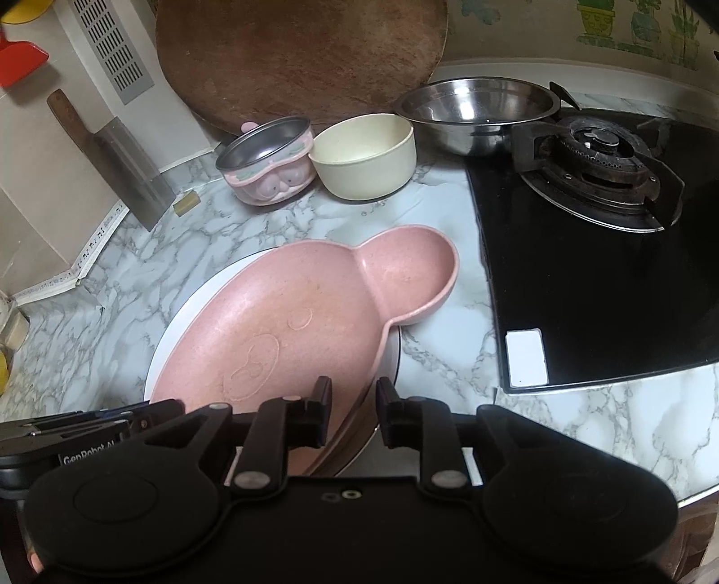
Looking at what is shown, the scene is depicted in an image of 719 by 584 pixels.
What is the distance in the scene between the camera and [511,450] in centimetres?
6.3

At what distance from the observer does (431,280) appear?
176 mm

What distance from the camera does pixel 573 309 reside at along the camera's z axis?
197 millimetres

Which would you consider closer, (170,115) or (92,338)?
(92,338)

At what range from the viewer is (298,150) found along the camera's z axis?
1.039 feet

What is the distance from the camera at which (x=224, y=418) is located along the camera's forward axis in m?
0.08

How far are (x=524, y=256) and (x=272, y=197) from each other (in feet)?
0.87

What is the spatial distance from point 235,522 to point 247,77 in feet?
1.57

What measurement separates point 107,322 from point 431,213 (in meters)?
0.43

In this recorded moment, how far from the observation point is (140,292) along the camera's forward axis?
14.92 inches

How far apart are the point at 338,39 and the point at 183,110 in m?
0.26

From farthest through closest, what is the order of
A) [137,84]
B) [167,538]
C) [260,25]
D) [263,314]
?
1. [137,84]
2. [260,25]
3. [263,314]
4. [167,538]

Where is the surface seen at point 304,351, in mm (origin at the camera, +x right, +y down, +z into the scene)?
(-29, 28, 201)

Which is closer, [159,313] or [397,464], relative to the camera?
[397,464]

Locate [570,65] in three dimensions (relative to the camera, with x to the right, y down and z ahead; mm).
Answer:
(365, -401, 360)

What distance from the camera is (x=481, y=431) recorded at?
0.08 m

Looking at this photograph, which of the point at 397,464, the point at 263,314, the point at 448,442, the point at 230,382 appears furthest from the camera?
the point at 263,314

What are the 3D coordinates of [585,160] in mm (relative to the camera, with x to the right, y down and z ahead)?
(216, -135, 234)

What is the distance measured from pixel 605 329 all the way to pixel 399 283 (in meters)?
0.15

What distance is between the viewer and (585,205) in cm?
24.0

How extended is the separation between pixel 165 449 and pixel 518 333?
8.12 inches

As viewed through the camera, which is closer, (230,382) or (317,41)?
(230,382)

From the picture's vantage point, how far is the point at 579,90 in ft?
1.27
